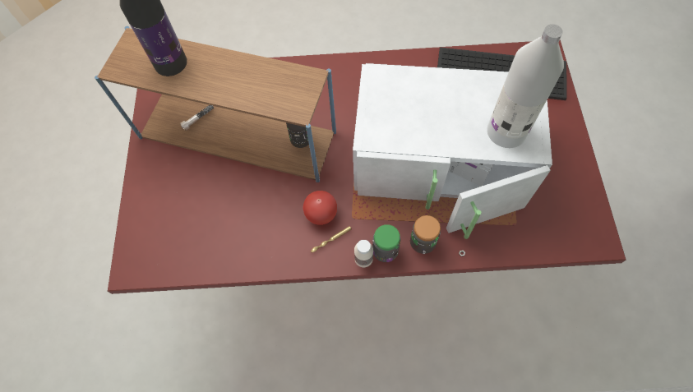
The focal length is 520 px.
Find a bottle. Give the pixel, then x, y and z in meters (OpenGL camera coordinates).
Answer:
[363,253], at (0.039, -0.130, -1.163)

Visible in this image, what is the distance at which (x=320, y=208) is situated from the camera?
1.222 meters

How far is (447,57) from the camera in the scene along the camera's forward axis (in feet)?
4.838

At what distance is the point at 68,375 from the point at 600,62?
277.5cm

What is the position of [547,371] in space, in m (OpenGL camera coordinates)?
(0.766, -0.666, -1.963)

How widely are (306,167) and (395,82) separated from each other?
320 mm

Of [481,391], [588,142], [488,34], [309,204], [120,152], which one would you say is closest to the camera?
[309,204]

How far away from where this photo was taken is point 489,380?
195.5 cm

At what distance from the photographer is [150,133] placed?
1404 millimetres

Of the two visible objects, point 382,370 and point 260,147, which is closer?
point 260,147

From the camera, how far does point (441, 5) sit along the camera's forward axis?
2770mm

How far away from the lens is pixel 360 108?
3.886 ft

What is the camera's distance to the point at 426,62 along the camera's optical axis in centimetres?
149.1

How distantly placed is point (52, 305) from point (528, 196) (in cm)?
193.2

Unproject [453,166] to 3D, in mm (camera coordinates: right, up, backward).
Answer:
(266, 74, -1286)

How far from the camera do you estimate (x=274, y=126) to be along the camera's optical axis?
1402mm

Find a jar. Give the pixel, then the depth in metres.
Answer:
(386, 243), 1.156 metres

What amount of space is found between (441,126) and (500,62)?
0.439m

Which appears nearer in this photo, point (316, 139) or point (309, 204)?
point (309, 204)
